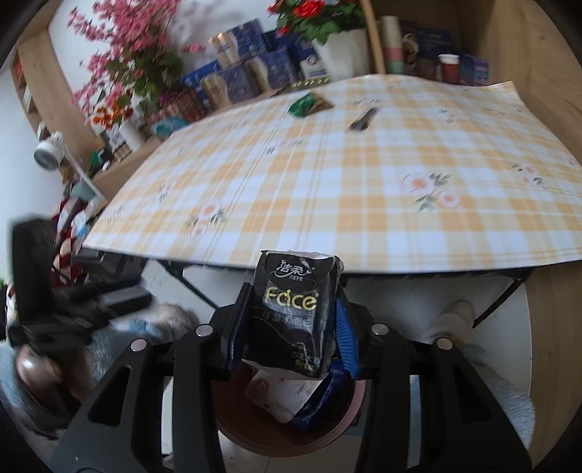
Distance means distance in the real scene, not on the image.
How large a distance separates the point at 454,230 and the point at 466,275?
4.6 cm

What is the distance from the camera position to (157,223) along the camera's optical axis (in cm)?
32.2

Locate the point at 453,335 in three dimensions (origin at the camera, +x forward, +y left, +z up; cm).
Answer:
(38.3, -37.9, -24.0)

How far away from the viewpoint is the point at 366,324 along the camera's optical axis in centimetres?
8.3

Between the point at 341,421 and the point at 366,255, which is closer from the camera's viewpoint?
the point at 366,255

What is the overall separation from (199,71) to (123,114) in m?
0.517

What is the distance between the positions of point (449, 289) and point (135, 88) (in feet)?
5.426

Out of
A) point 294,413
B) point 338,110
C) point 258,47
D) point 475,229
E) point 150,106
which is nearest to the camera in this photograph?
point 475,229

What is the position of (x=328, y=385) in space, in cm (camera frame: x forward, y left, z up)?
(31.0, -6.3, -25.6)

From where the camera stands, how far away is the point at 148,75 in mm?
730

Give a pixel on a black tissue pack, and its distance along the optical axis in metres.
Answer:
(291, 312), 0.102 metres

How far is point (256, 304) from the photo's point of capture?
10.9 cm

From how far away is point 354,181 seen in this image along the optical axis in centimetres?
25.0

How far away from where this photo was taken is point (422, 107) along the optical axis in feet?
1.114

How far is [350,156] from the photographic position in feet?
0.926

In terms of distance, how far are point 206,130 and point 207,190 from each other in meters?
0.350

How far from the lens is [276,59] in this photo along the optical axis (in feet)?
2.189

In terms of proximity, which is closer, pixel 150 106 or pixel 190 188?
pixel 190 188
